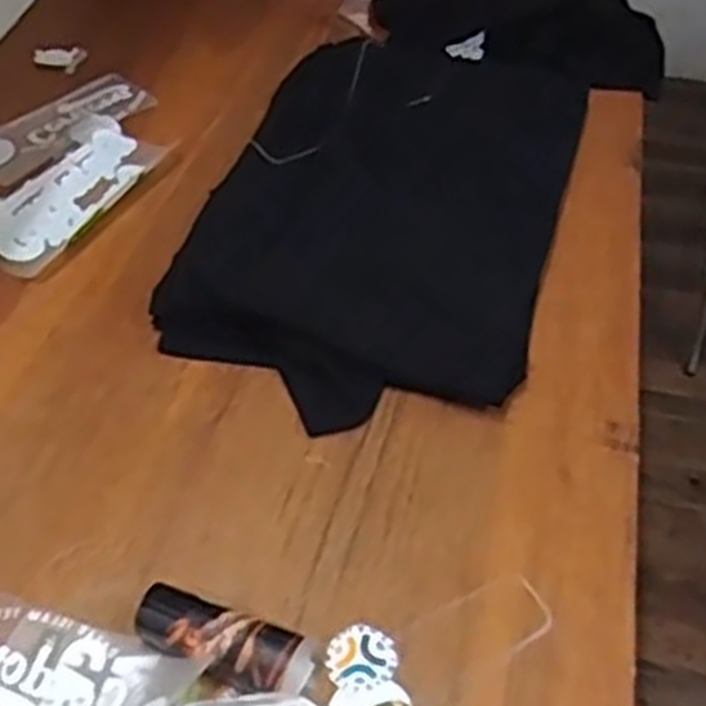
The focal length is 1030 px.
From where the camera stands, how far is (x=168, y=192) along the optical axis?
121.9 centimetres

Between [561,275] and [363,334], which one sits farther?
[561,275]

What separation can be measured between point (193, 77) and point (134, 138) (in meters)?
0.145

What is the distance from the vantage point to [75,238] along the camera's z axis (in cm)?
116.5

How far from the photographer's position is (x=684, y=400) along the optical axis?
6.623 feet

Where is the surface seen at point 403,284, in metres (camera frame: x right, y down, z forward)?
(0.055, -0.074, 1.099)

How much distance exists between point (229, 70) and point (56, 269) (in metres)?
0.438

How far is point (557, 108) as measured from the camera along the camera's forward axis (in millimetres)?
1320

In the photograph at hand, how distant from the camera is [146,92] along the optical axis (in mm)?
1358

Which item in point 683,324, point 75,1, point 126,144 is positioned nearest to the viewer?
point 126,144

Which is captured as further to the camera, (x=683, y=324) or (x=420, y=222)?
(x=683, y=324)

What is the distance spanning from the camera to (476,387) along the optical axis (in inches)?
40.51

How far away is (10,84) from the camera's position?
1386mm

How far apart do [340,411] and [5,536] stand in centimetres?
32.5

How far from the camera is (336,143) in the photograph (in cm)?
120.2

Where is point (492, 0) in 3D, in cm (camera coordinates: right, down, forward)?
(19.2, -48.5, 138.9)

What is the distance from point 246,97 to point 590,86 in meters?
0.456

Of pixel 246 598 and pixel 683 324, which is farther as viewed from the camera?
pixel 683 324

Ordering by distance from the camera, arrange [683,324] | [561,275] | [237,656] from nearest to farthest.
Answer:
[237,656] < [561,275] < [683,324]

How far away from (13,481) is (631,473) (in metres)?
0.563

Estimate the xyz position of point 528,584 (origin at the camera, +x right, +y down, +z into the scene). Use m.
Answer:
(0.148, 0.193, 0.874)

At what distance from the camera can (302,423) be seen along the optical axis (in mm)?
994

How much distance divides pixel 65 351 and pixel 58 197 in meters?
0.258
